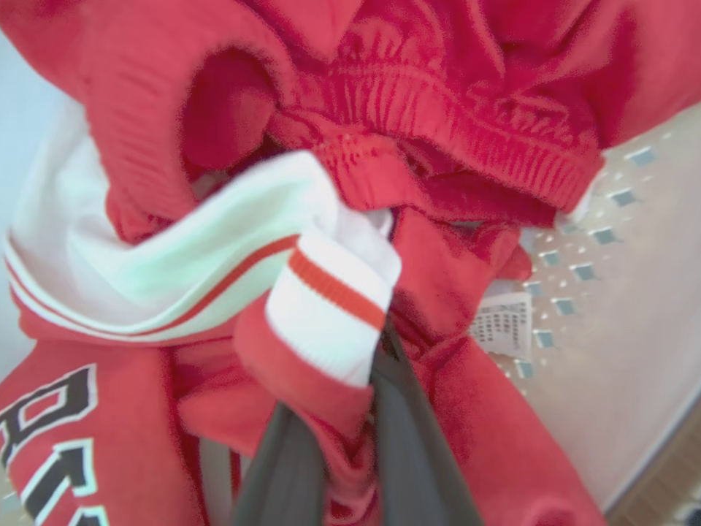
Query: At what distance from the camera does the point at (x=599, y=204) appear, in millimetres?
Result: It's about 106 mm away.
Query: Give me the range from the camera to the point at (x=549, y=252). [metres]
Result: The point at (x=549, y=252) sits about 0.115 m away.
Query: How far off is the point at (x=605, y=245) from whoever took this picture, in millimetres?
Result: The camera is 102 mm from the point at (x=605, y=245).
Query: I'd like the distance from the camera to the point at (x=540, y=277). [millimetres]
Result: Close to 115 mm.
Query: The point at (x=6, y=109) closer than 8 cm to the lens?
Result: Nope
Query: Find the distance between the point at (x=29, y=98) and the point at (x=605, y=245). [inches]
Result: Estimated: 7.8 in.
